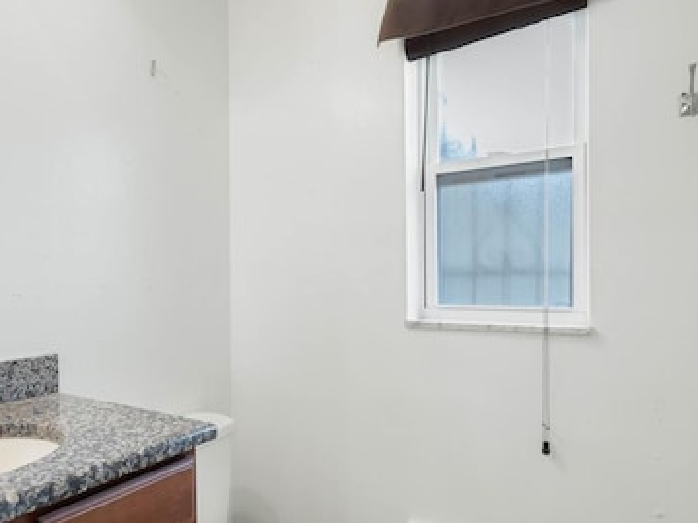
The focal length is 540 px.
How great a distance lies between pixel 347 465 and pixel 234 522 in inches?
23.4

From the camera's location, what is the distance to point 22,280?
1.30 metres

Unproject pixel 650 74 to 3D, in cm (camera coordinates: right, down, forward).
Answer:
(72, -46, 150)

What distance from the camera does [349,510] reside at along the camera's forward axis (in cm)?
185

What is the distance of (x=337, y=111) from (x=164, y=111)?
23.4 inches

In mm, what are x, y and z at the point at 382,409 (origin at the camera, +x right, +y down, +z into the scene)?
(96, 494, 1800)

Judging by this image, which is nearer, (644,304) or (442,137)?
(644,304)

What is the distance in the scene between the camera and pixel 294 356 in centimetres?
195

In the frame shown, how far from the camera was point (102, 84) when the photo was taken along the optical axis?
61.3 inches

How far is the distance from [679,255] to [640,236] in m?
0.09

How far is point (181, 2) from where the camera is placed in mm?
1879

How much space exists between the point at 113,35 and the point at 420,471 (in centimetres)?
168

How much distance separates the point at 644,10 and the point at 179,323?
1.59 m

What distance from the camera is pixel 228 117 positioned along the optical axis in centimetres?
208

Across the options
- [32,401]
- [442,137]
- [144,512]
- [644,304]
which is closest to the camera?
[144,512]

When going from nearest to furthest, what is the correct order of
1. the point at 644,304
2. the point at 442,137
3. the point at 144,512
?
1. the point at 144,512
2. the point at 644,304
3. the point at 442,137

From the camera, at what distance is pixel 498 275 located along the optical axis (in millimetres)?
1742

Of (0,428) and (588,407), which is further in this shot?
(588,407)

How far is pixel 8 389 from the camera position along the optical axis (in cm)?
123

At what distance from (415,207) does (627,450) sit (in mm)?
890

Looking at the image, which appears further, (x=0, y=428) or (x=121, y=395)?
(x=121, y=395)

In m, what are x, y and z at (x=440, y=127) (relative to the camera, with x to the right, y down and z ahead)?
(0.28, -0.43, 1.85)

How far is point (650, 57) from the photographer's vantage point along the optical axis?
59.0 inches
